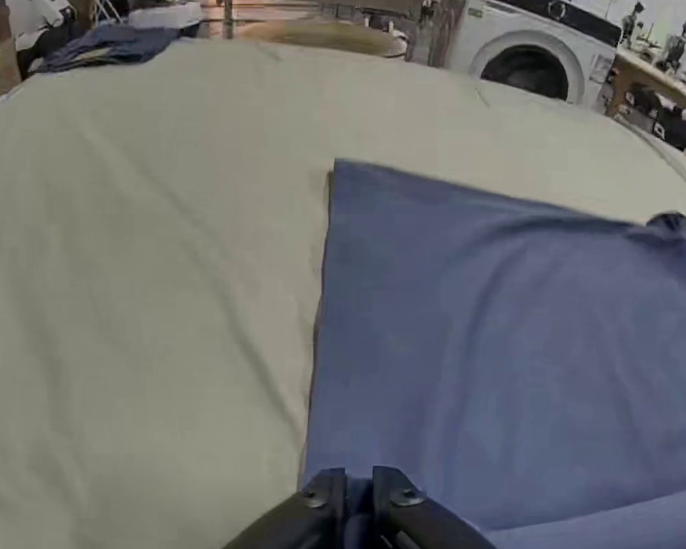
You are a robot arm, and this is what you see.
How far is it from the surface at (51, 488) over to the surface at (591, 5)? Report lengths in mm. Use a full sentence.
The vector from the surface at (51, 488) to the surface at (591, 5) has a length of 1664 mm.
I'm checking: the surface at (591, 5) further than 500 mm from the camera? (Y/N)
Y.
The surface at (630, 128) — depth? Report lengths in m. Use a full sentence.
Seen from the camera, the surface at (630, 128) lies at a depth of 0.832 m.
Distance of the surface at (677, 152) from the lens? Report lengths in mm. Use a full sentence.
From the viewpoint of this photo, the surface at (677, 152) is 832 mm away.
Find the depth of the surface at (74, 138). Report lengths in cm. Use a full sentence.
In camera coordinates, the surface at (74, 138) has a depth of 41.0 cm.
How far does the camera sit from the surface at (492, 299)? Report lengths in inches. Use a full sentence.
Along the camera's viewing axis, the surface at (492, 299) is 11.8 in out.
